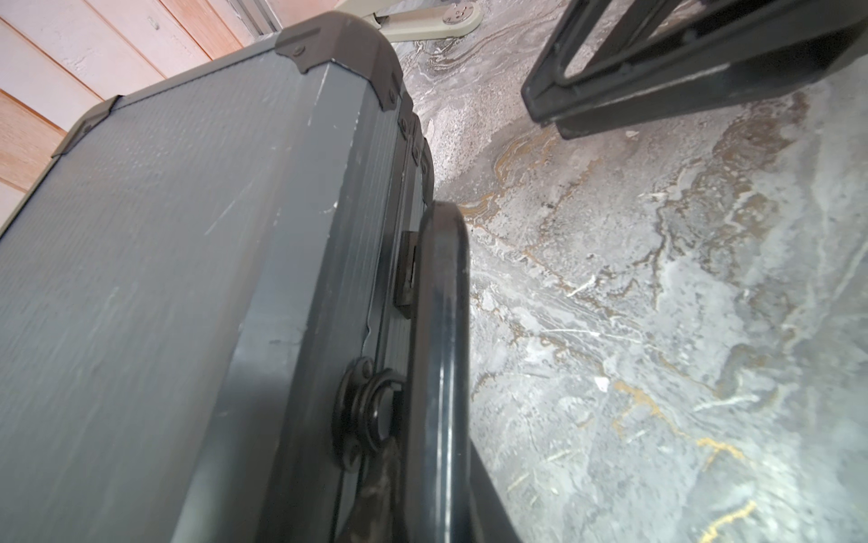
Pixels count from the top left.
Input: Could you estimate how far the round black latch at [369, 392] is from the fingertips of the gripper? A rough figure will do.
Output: 3 cm.
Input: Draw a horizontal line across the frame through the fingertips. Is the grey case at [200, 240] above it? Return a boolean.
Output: True.
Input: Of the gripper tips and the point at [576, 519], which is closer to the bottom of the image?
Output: The point at [576, 519].
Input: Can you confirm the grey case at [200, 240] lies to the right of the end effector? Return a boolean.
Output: False
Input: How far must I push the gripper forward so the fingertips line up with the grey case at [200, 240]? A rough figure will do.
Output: 3 cm.
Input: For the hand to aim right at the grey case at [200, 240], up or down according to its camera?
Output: Up.
